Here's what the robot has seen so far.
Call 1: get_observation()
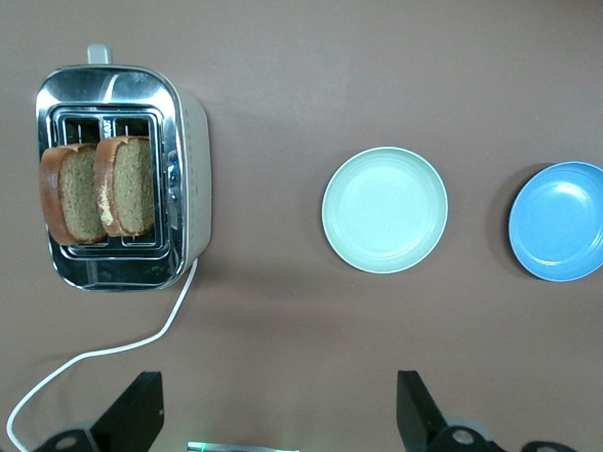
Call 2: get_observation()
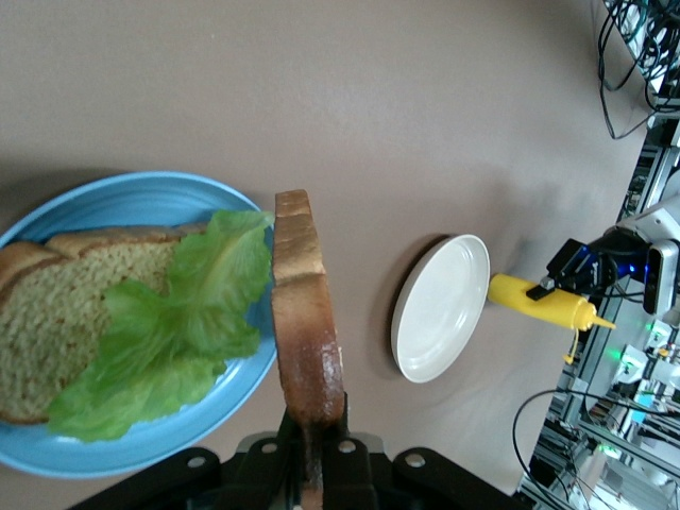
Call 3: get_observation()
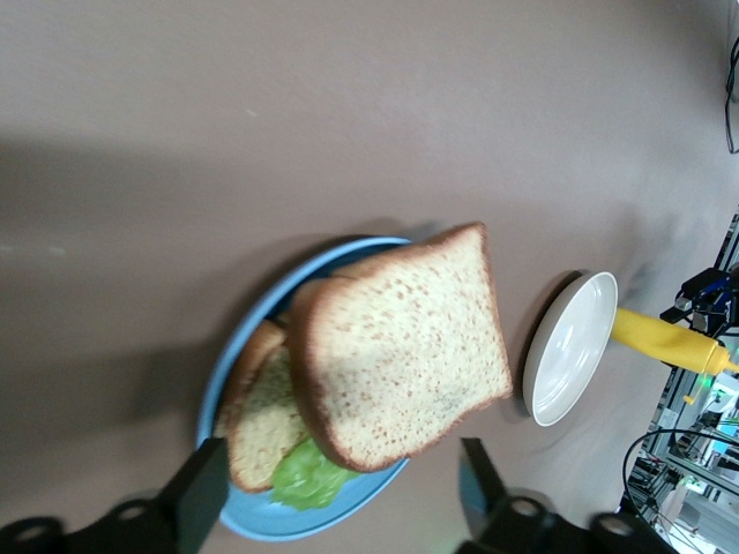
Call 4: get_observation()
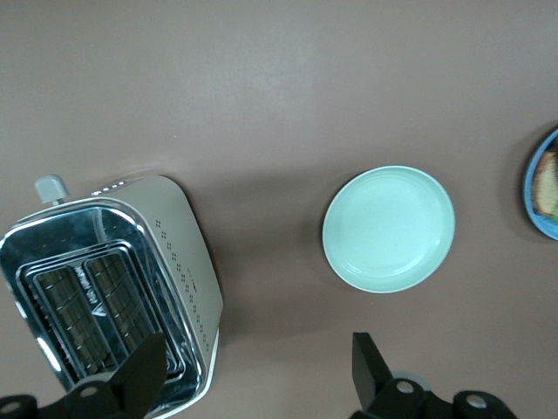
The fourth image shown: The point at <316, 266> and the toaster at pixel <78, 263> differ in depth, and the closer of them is the toaster at pixel <78, 263>.
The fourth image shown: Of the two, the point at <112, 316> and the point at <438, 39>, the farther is the point at <438, 39>.
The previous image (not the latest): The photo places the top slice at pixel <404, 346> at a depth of 0.227 metres.
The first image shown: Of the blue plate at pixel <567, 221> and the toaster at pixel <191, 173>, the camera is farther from the blue plate.
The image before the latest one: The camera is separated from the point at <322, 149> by 0.233 metres.
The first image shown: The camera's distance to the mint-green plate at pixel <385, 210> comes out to 0.635 metres.
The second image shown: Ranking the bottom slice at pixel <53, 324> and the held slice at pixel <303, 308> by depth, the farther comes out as the bottom slice.
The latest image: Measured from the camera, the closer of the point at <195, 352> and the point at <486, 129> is the point at <195, 352>.
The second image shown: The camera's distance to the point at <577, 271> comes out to 0.592 metres.
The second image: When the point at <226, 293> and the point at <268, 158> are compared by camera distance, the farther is the point at <268, 158>.
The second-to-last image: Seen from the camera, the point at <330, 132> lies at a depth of 0.233 metres.
